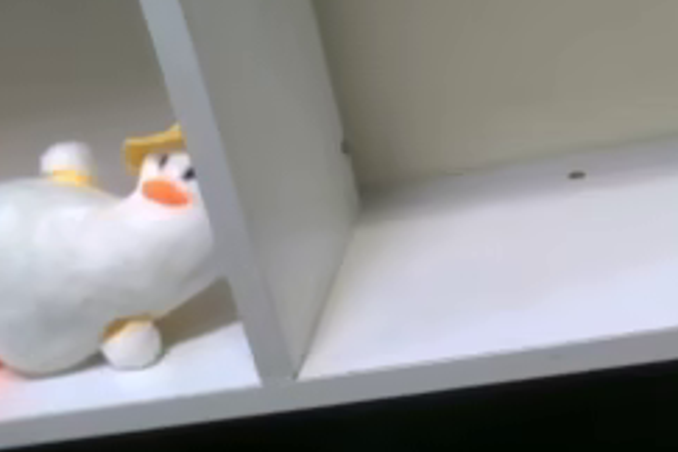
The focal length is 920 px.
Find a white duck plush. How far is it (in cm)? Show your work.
Location: (82, 263)
Opposite edges: (13, 181), (41, 372)
Apparent size = √((41 - 13)² + (372 - 181)²) = 193 px
Actual size ≈ 7.5 cm
Depth = focal length × actual size / apparent size = 920 × 7.5 / 193 = 35.8 cm
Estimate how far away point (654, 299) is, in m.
0.326
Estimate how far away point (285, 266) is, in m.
0.336
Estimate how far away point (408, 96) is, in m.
0.478
